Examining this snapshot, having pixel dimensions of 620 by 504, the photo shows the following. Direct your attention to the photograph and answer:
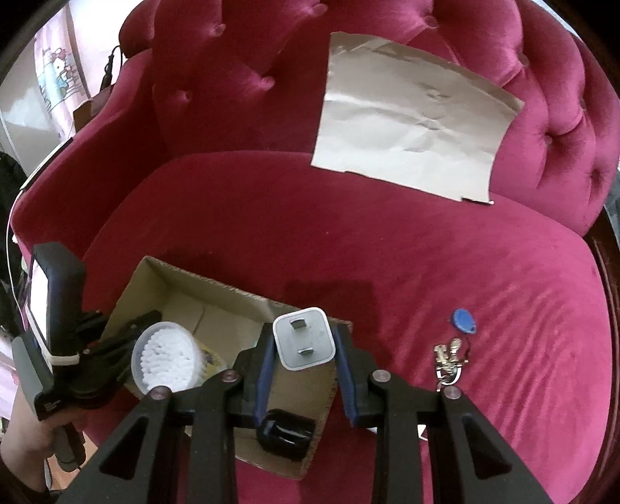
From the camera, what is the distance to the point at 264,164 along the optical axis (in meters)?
0.383

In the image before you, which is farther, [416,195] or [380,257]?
[416,195]

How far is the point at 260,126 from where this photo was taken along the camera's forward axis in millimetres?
385

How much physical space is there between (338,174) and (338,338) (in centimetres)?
30.2

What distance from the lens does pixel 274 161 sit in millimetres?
384

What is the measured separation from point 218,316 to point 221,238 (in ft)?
0.358

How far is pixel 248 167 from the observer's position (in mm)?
383

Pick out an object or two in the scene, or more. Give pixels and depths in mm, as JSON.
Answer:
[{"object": "brown cardboard box", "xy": [295, 396], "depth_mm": 196}, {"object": "blue tag", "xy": [464, 321], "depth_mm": 213}]

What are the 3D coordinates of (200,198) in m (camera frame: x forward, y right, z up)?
(0.348, -0.169, 0.114)

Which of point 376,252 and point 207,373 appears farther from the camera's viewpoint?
point 376,252

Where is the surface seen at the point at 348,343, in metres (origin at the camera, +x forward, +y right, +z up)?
(0.100, 0.018, -0.032)

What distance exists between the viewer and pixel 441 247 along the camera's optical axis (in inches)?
10.50

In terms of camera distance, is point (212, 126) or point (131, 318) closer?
point (131, 318)

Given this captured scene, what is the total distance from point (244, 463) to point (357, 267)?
238mm

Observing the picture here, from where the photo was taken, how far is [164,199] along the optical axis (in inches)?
14.19

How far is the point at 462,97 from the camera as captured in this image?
22.6 centimetres

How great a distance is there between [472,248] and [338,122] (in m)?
0.274

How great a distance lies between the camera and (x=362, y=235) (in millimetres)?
285
